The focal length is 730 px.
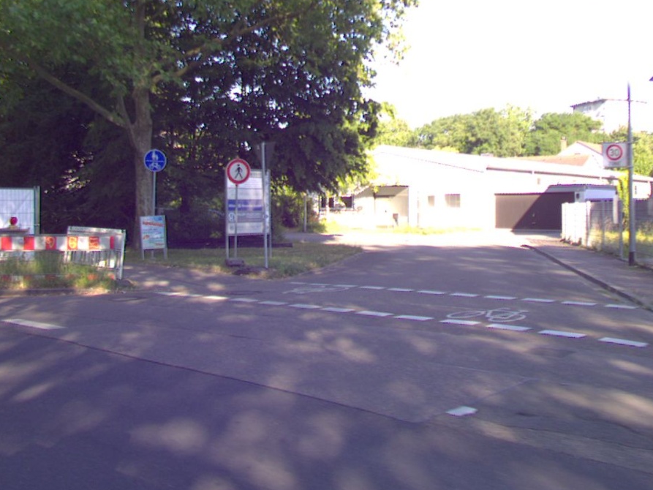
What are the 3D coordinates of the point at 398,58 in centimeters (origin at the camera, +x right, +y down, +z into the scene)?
(223, -556, 2199)

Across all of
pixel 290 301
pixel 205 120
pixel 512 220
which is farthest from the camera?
pixel 512 220

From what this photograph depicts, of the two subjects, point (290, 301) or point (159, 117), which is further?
point (159, 117)

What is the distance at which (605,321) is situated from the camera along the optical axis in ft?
29.7

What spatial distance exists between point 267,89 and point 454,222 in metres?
20.8

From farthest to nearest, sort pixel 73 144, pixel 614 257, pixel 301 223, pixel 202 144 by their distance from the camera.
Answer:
1. pixel 301 223
2. pixel 73 144
3. pixel 202 144
4. pixel 614 257

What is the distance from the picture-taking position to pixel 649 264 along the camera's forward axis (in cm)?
1624

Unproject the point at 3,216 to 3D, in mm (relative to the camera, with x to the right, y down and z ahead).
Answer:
(-7793, -668, 17726)

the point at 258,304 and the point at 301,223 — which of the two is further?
the point at 301,223

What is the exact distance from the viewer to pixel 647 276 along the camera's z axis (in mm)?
14159

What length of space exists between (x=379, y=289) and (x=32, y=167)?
27793 mm

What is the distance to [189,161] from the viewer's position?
25190mm

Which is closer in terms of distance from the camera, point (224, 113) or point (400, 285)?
point (400, 285)

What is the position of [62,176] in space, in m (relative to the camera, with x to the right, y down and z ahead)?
(-11.00, -2.80, 30.51)

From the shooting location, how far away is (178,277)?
16.0m

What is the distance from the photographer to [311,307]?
35.3ft

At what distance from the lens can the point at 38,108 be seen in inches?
1241

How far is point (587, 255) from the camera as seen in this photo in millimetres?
20524

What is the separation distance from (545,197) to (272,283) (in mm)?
28074

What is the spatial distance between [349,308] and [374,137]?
17.2 metres

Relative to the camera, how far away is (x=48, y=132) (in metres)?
31.3

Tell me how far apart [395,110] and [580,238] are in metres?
8.08

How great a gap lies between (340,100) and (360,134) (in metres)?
2.01
